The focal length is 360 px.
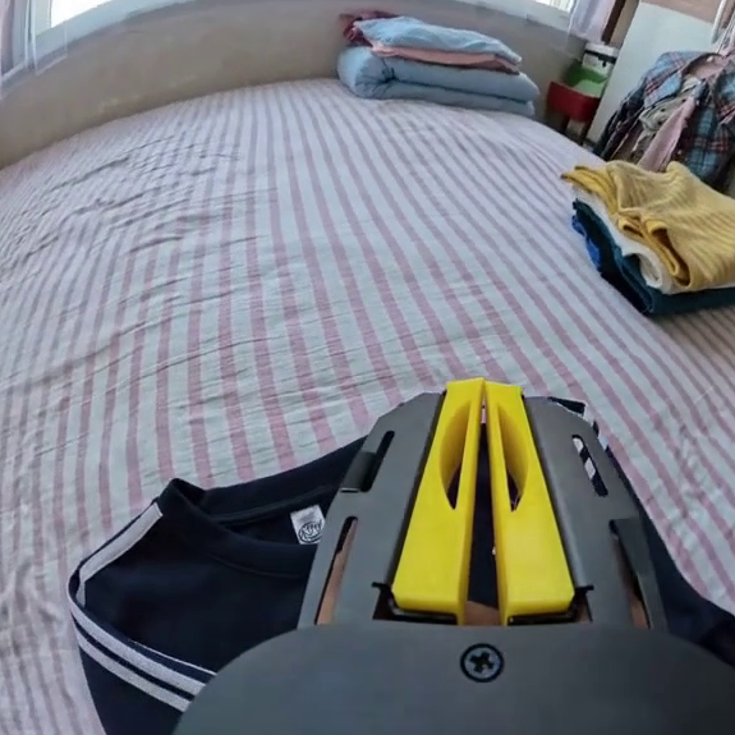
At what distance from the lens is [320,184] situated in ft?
2.752

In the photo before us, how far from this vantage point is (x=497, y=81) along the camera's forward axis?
133.2 centimetres

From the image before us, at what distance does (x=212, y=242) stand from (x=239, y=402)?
0.396 meters

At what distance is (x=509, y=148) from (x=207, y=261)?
3.304 ft

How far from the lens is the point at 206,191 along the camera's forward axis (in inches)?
32.95

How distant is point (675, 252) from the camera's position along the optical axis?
499mm

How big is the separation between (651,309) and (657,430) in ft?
0.923

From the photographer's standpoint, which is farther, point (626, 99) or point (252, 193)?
point (626, 99)

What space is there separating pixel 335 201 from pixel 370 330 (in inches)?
15.91

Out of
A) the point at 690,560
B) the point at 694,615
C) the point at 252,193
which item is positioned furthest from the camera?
the point at 252,193

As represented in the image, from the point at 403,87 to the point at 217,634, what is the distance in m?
1.849

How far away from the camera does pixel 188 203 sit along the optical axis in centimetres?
80.4

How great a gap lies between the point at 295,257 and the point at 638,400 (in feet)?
2.128

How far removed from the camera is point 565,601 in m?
0.052

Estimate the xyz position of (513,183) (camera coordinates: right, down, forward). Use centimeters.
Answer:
(38.7, -53.7, 89.8)

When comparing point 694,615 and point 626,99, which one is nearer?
point 694,615

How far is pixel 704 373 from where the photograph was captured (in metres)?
0.483

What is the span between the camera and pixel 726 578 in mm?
267

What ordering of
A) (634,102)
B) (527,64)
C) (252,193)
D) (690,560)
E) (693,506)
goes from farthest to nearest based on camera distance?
(527,64) → (634,102) → (252,193) → (693,506) → (690,560)

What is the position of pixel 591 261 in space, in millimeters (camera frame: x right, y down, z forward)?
(496, -254, 693)

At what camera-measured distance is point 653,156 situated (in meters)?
1.267

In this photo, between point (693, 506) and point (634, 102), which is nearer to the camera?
point (693, 506)

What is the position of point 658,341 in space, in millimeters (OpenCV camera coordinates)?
(552, -58, 537)
